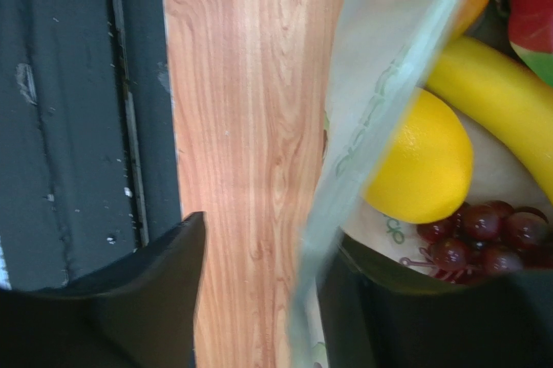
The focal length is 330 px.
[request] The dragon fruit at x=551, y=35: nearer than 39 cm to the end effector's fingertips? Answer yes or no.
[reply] Yes.
